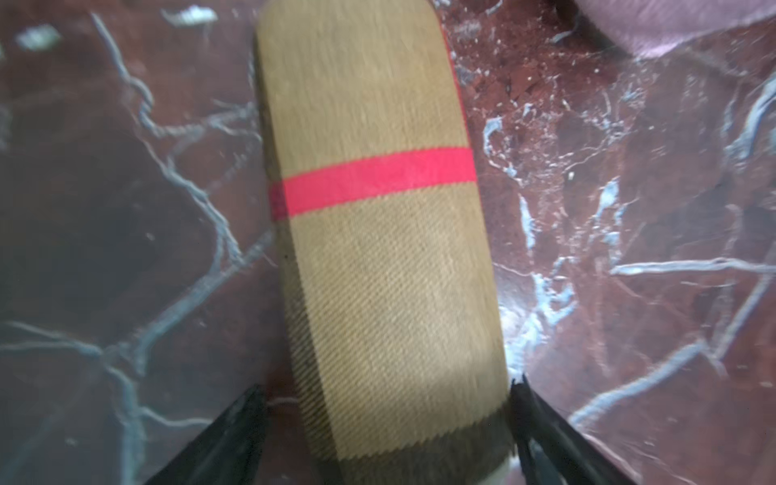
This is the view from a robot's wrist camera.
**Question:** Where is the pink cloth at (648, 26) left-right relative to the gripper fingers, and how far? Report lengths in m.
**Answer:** 0.102 m right to line up with the pink cloth at (648, 26).

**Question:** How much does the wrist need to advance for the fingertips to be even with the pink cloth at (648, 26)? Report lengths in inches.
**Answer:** I'd say 2.7 in.

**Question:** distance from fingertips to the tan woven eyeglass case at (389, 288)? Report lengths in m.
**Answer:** Roughly 0.045 m.

